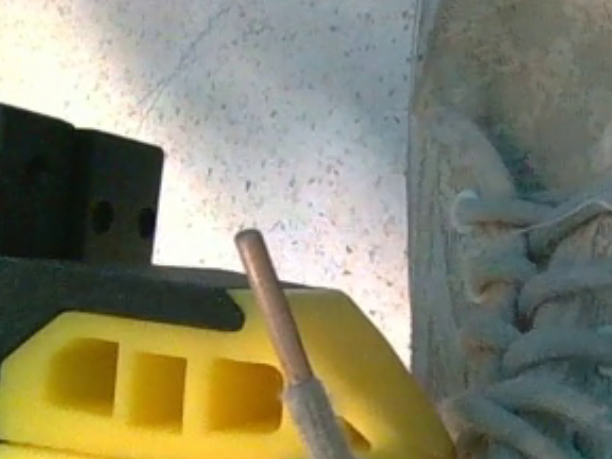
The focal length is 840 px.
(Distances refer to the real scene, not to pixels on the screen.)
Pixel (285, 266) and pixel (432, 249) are 12.3 centimetres apart.
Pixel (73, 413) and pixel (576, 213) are 9.0 centimetres apart.
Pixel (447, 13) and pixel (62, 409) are 11.4 centimetres apart.
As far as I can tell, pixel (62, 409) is 11.9 centimetres from the camera.
